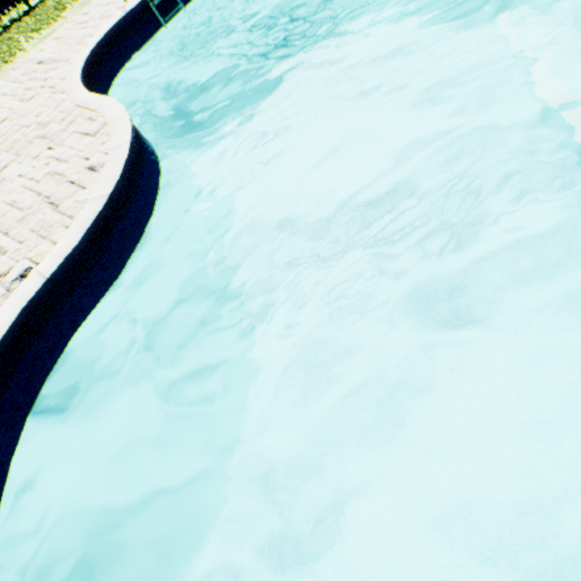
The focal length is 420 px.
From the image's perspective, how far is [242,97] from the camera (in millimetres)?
10086

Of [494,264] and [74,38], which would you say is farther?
[74,38]

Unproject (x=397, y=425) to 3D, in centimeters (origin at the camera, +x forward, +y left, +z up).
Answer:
(487, -124, -151)

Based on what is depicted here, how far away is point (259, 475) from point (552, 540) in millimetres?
3097

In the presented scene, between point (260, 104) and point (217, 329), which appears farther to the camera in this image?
point (260, 104)

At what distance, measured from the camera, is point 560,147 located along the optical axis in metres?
5.62

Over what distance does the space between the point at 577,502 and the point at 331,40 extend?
33.6 ft

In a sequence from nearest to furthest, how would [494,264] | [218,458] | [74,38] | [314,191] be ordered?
1. [494,264]
2. [218,458]
3. [314,191]
4. [74,38]

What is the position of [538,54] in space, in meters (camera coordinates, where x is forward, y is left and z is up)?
(6.37, -4.20, 3.99)

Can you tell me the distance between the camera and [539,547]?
12.6ft

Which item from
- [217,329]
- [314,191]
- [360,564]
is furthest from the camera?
[314,191]

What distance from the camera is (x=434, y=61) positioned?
306 inches

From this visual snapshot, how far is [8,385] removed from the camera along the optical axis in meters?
4.59

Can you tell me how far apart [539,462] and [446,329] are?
65.5 inches

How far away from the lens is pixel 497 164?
5.95 metres

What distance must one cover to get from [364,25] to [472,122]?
15.9 feet

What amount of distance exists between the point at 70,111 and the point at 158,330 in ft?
13.5

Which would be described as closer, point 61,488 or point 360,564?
point 360,564

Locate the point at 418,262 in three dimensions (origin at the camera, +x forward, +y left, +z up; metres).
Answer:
(5.75, -1.82, 0.41)

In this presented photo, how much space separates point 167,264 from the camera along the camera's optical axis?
19.5 feet

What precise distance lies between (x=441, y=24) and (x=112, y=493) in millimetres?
10112

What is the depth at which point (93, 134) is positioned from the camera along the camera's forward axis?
6.19 m

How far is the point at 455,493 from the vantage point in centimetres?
431
